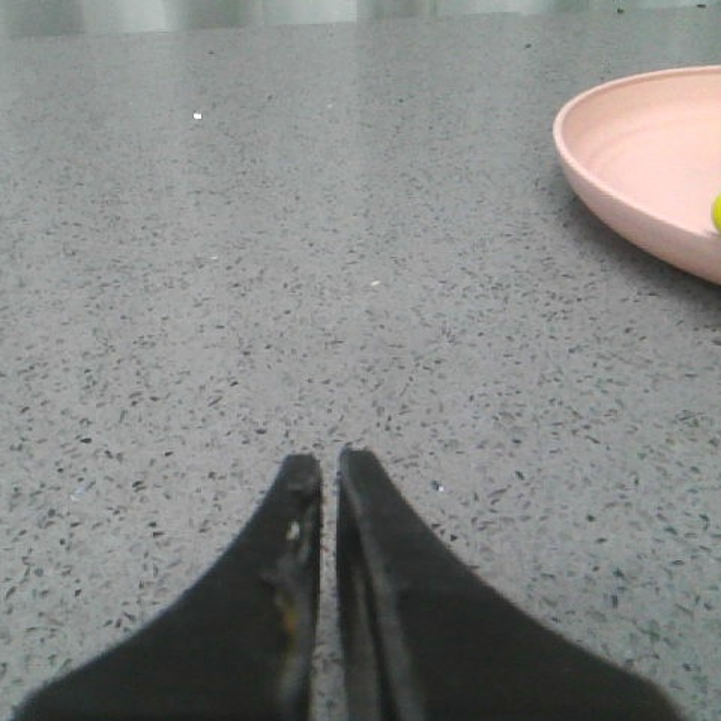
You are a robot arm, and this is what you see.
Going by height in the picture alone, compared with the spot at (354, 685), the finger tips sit higher.
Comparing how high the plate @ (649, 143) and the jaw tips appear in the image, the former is higher.
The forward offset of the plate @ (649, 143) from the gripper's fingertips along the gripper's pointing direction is 0.245 metres.
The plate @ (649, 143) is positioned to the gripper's right.
